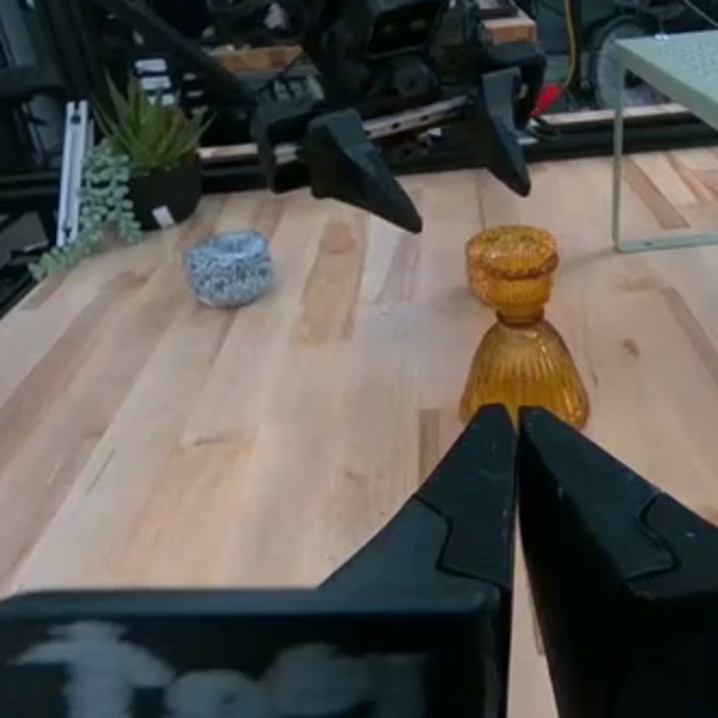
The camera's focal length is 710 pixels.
Before the grasp: does the squat blue patterned holder @ (228, 265) fit within a 6 in grip aperture? (yes/no)
Yes
Farther one, the squat blue patterned holder @ (228, 265) or the squat round orange holder @ (521, 374)?
It's the squat blue patterned holder.
Based on this photo, what's the distance between the squat blue patterned holder @ (228, 265) and the squat round orange holder @ (521, 374), in inches? Round it.
My estimate is 10 in.
